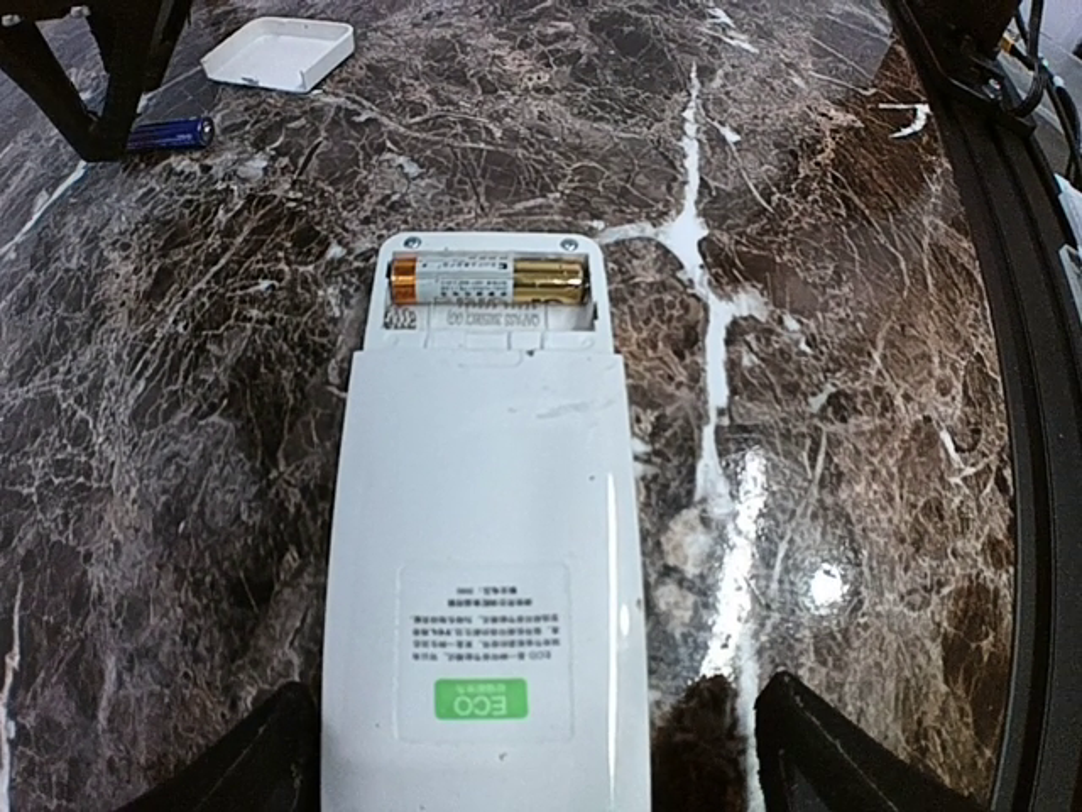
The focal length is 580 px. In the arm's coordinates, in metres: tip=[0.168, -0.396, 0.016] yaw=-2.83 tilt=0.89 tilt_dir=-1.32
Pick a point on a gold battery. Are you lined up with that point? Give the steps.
Gold battery: at (491, 278)
Where the gripper would land if lowered straight down: (540, 716)
Error right in the picture ~ -0.010 m
Error up in the picture ~ 0.087 m
Picture right, in the arm's axes = (cos(yaw), sin(yaw)) = (cos(-2.83), sin(-2.83)) = (-0.952, -0.307)
Picture up, in the arm's axes = (-sin(yaw), cos(yaw)) = (0.307, -0.952)
Move = error right * picture right + error up * picture up = -0.010 * (-0.952, -0.307) + 0.087 * (0.307, -0.952) = (0.036, -0.080) m
Goal = tip + move = (0.168, -0.396) + (0.036, -0.080) = (0.204, -0.476) m
Distance to move = sqrt(0.036**2 + (-0.080)**2) = 0.088 m
Lined up (within 0.02 m)? 0.088 >= 0.02, so no
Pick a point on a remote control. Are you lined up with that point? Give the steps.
Remote control: at (491, 559)
Where the gripper would land if lowered straight down: (540, 716)
Error right in the picture ~ -0.009 m
Error up in the picture ~ 0.027 m
Picture right, in the arm's axes = (cos(yaw), sin(yaw)) = (cos(-2.83), sin(-2.83)) = (-0.952, -0.307)
Picture up, in the arm's axes = (-sin(yaw), cos(yaw)) = (0.307, -0.952)
Move = error right * picture right + error up * picture up = -0.009 * (-0.952, -0.307) + 0.027 * (0.307, -0.952) = (0.017, -0.023) m
Goal = tip + move = (0.168, -0.396) + (0.017, -0.023) = (0.185, -0.419) m
Distance to move = sqrt(0.017**2 + (-0.023)**2) = 0.029 m
Lined up (within 0.02 m)? 0.029 >= 0.02, so no
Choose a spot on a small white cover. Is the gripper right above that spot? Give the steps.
Small white cover: at (279, 53)
Where the gripper would land if lowered straight down: (540, 716)
Error right in the picture ~ -0.096 m
Error up in the picture ~ 0.211 m
Picture right, in the arm's axes = (cos(yaw), sin(yaw)) = (cos(-2.83), sin(-2.83)) = (-0.952, -0.307)
Picture up, in the arm's axes = (-sin(yaw), cos(yaw)) = (0.307, -0.952)
Move = error right * picture right + error up * picture up = -0.096 * (-0.952, -0.307) + 0.211 * (0.307, -0.952) = (0.156, -0.171) m
Goal = tip + move = (0.168, -0.396) + (0.156, -0.171) = (0.324, -0.567) m
Distance to move = sqrt(0.156**2 + (-0.171)**2) = 0.231 m
Lined up (within 0.02 m)? 0.231 >= 0.02, so no
